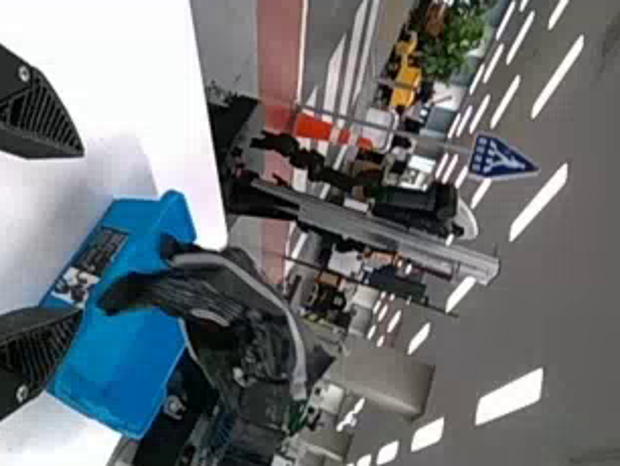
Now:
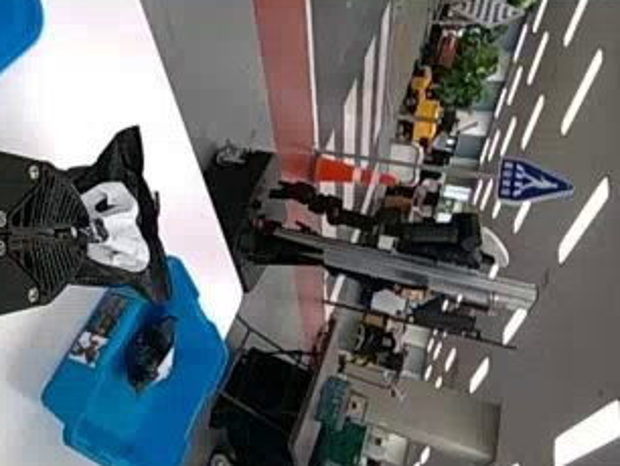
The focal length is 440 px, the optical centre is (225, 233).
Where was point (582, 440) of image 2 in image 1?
[504, 401]
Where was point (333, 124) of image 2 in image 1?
[316, 78]
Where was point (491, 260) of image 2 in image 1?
[460, 231]
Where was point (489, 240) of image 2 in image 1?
[462, 211]
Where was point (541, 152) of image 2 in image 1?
[509, 133]
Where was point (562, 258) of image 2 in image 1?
[513, 236]
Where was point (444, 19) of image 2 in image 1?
out of view
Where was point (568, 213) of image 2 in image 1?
[526, 194]
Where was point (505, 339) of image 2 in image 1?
[448, 307]
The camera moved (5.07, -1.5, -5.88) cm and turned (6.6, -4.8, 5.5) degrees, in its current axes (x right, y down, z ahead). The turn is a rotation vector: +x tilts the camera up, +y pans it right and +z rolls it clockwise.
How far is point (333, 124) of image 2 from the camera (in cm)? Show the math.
In image 1: (316, 78)
Lens distortion: small
With the camera's turn undone = (316, 78) rotated by (-6.6, 4.8, -5.5) degrees = (339, 121)
Parallax in x = 339 − 333 = 6 px, too small to triangulate
Estimated depth ≈ 453.7 cm
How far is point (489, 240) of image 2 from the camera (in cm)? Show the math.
In image 1: (462, 211)
Lens distortion: small
With the camera's turn undone = (462, 211) rotated by (-6.6, 4.8, -5.5) degrees = (510, 236)
Parallax in x = 510 − 489 = 21 px
Pixels from centre = 510 − 225 = 285 px
Depth = (focal length × move right − pixels from centre × move ahead) / parallax = (440 × 5.07 − 285 × (-5.88)) / 21 = (2230.8 − (-1675.8)) / 21 = 3906.6 / 21 = 186.0 cm
